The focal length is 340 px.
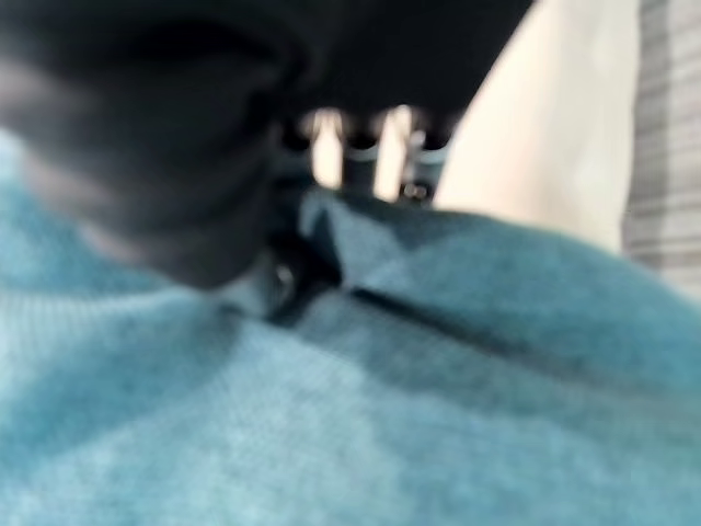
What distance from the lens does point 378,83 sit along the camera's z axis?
0.068 meters

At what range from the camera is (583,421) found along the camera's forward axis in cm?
7.7

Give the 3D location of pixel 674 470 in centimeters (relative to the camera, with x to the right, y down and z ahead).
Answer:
(7.3, 4.1, 7.2)

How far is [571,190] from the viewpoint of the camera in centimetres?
18.1

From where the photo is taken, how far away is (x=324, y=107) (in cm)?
7.0

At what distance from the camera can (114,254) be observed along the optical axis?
0.227 feet

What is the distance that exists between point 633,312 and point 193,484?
109 mm

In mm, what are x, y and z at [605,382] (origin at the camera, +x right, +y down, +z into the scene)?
(65, 25, 83)

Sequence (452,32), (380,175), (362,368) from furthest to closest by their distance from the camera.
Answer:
(380,175) → (362,368) → (452,32)

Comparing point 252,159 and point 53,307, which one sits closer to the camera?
point 252,159

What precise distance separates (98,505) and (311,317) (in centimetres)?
6.1

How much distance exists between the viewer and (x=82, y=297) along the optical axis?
0.090 metres

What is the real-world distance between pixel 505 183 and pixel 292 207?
0.139 meters

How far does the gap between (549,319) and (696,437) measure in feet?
0.127

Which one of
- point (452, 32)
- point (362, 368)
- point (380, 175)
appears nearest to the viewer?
point (452, 32)

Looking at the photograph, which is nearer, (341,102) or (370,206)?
(341,102)

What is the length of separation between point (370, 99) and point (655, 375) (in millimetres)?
93

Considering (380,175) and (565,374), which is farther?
(380,175)

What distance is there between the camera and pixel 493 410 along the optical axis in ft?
0.254

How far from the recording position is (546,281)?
85mm

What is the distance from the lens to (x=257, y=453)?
0.075 meters

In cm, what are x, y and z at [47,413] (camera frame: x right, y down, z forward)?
(-6.7, 3.1, 8.1)

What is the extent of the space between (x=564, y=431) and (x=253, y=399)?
0.070 m
